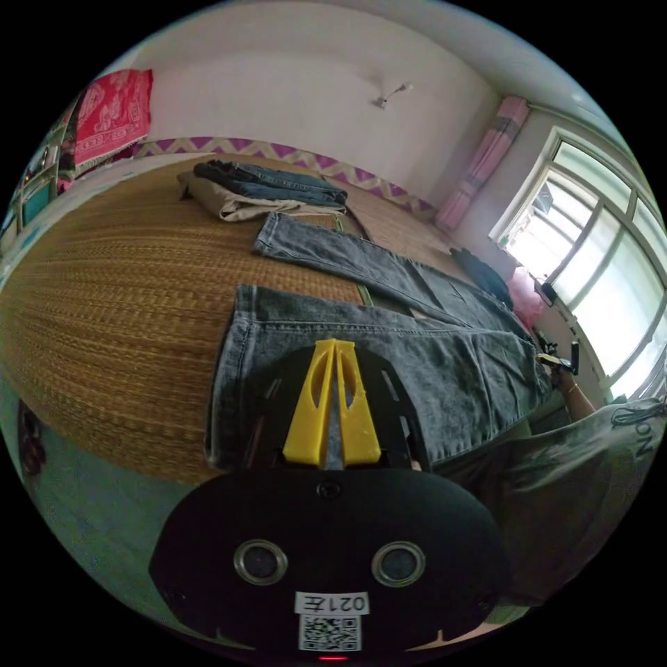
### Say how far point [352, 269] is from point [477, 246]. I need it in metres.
It's about 1.975 metres.

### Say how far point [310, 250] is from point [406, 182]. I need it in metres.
It's about 2.119 metres.

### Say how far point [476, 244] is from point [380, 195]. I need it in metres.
It's about 1.108 metres.

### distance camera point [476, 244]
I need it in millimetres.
Estimated at 1541 millimetres.

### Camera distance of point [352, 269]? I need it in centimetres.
It's 33.2 centimetres away.

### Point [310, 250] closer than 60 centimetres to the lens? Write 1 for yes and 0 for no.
1

